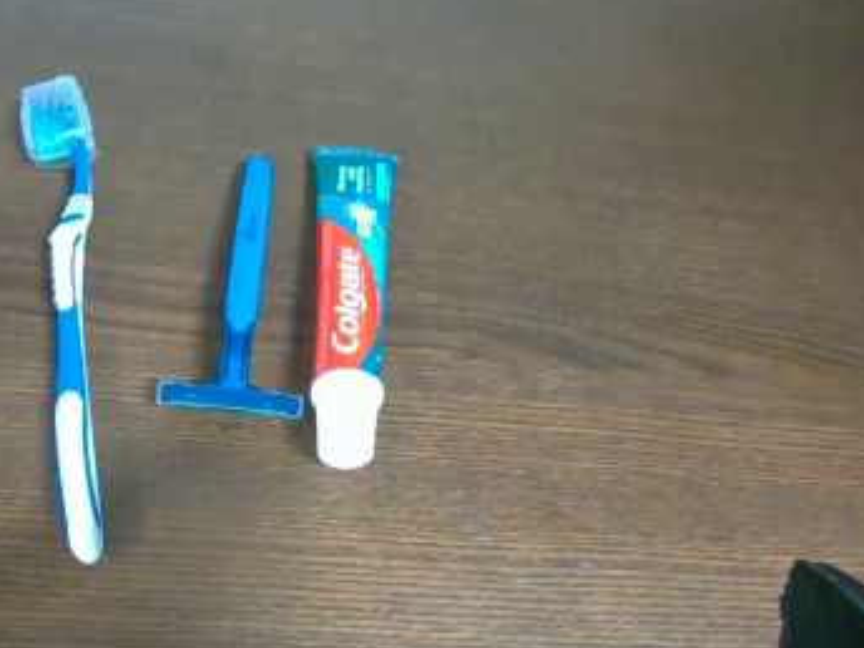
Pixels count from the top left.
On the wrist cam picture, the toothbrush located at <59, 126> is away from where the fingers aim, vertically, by 8 millimetres up.
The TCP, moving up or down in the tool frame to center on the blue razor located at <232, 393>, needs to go 55 millimetres down.
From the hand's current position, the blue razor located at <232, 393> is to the left.
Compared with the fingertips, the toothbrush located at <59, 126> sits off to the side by 110 millimetres left.
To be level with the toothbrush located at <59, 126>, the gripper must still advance 233 millimetres.
